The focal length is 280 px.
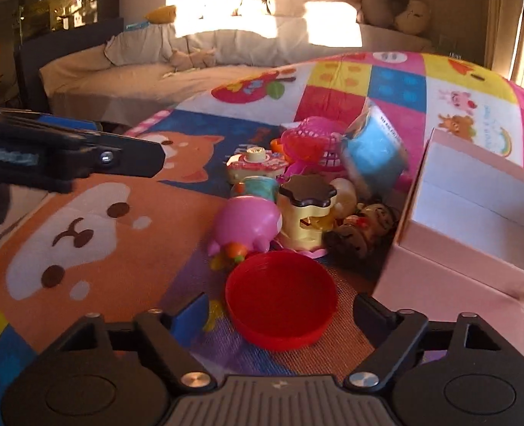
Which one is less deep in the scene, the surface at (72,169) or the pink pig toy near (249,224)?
the surface at (72,169)
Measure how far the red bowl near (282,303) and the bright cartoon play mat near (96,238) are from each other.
16.1cm
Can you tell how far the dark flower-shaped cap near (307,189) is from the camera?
19.3cm
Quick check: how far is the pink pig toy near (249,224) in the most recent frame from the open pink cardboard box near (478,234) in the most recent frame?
22.4cm
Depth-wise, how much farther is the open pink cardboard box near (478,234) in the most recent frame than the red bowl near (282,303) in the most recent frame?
5.6cm
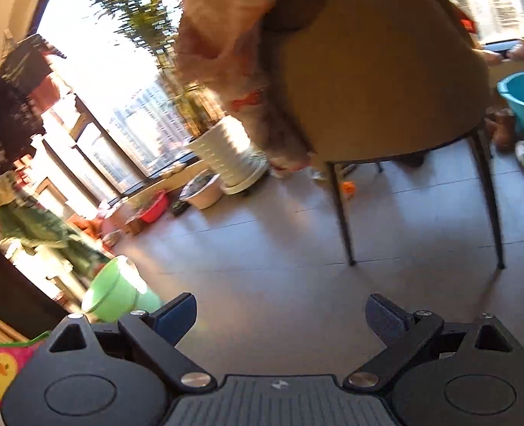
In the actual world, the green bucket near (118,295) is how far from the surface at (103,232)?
196.0cm
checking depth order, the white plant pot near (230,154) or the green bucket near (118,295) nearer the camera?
the green bucket
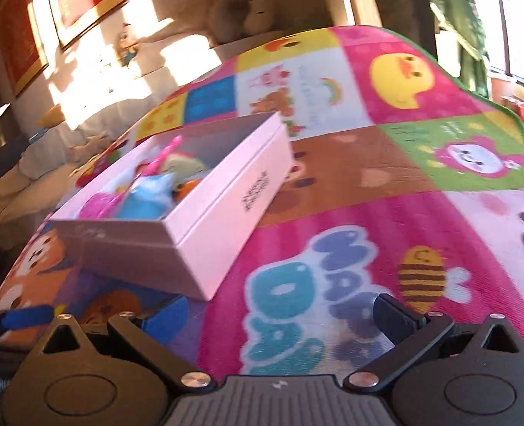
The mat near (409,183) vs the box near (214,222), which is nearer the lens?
the box
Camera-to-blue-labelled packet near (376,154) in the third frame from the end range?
22.8cm
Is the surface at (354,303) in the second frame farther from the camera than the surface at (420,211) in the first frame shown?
yes
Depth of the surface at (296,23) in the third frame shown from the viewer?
107.4cm
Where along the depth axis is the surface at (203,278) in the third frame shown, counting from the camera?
18.4cm
